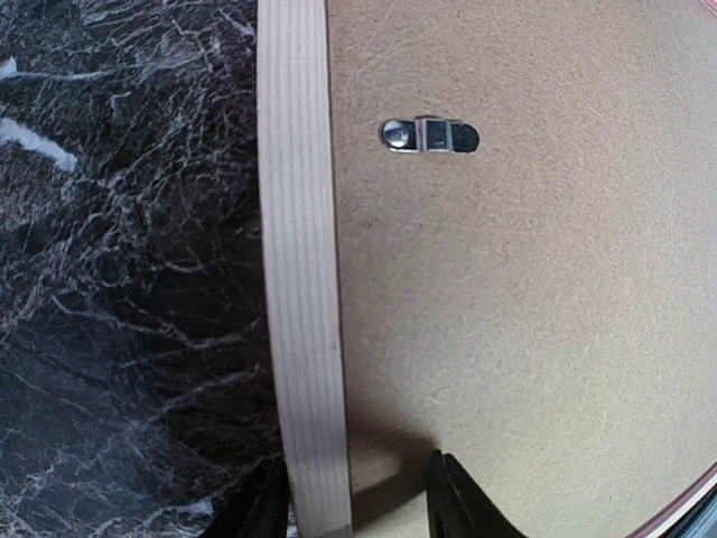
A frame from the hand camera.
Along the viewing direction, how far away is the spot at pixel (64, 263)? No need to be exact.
The range from the camera to the spot at pixel (64, 263) is 8 centimetres.
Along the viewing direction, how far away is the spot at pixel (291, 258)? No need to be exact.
The camera sees the spot at pixel (291, 258) at a depth of 8 centimetres.
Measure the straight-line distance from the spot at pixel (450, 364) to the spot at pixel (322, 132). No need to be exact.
The spot at pixel (450, 364) and the spot at pixel (322, 132) are 7 centimetres apart.
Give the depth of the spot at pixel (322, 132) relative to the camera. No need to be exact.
The spot at pixel (322, 132) sits 8 centimetres from the camera.
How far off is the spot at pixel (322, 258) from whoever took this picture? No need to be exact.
From the look of it, the spot at pixel (322, 258) is 8 centimetres from the camera.
